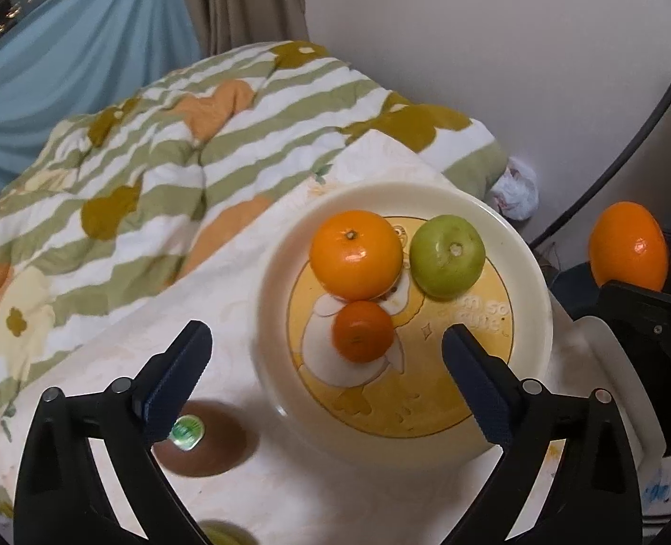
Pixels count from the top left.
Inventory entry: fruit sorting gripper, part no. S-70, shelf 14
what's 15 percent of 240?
36
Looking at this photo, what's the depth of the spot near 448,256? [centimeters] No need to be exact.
16
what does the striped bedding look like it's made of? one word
fabric
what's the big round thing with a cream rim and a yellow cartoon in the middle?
a plate
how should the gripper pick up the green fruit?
gently, so it doesn't bruise
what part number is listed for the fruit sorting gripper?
The part number listed is S-70.
